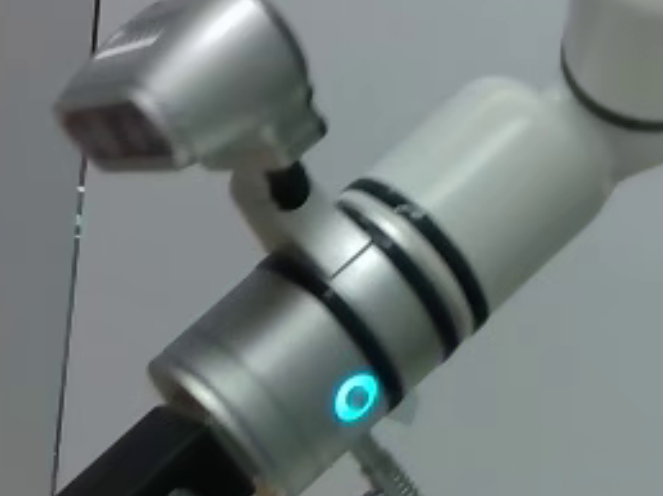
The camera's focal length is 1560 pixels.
The distance of the surface at x=564, y=397 from the surface at x=456, y=374 is about 6 cm.
The surface at x=1, y=402 has a depth from the camera of 85 cm.
The actual distance between the surface at x=321, y=1 and the surface at x=1, y=402 is close to 30 cm.
